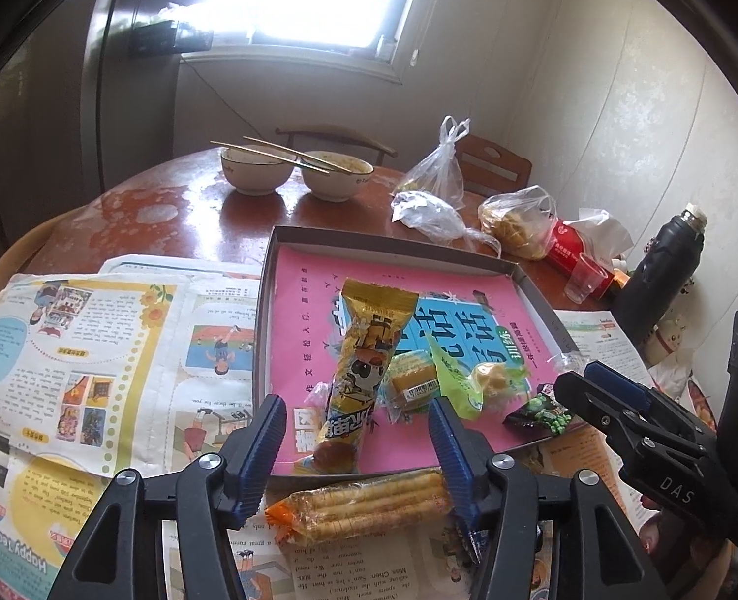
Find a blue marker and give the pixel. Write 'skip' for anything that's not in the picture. skip
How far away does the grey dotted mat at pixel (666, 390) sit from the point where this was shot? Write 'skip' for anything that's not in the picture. skip
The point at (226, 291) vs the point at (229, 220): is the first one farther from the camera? no
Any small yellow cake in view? yes
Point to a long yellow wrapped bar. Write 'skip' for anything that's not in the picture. (366, 355)
